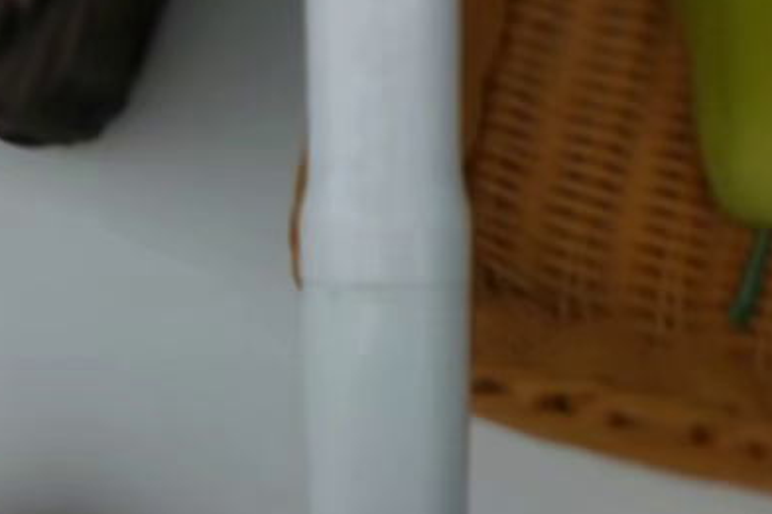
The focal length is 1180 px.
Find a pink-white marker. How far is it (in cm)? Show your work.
Location: (386, 205)
Endpoints: (306, 326), (469, 326)
Size in pixels = 469 - 306 = 163 px
Real size ~ 1.4 cm
Depth = focal length * real size / size in pixels = 1180 * 1.4 / 163 = 10.1 cm
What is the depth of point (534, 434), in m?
0.247
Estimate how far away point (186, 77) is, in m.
0.330
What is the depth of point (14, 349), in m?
0.317
